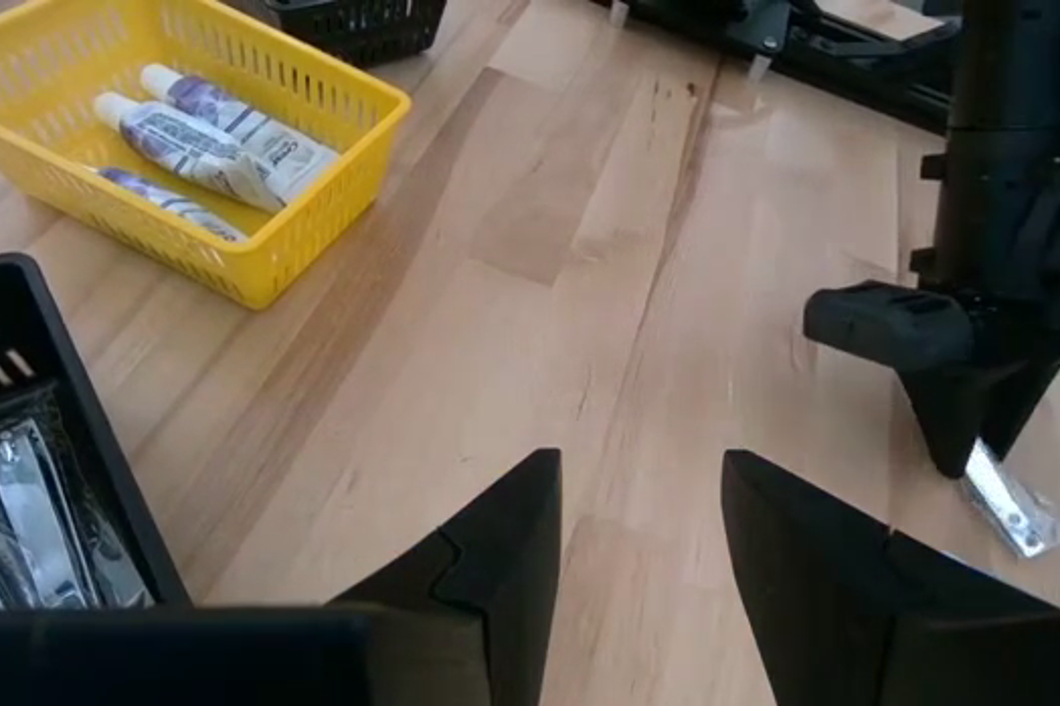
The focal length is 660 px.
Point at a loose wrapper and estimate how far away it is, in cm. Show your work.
Pixel: (1004, 504)
Opposite edges: (966, 467), (1054, 547)
Size in pixels = sqrt((1054 - 966)^2 + (547 - 467)^2) = 119 px
Physical size: about 5.3 cm
Distance from the camera = focal length * physical size / size in pixels = 660 * 5.3 / 119 = 29.4 cm
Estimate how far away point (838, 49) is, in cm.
46.1
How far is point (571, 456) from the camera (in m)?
0.275
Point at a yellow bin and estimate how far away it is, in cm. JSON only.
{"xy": [318, 193], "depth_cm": 24.9}
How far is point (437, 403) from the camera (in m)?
0.275
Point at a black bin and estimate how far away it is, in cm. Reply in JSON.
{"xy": [55, 405], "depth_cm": 23.3}
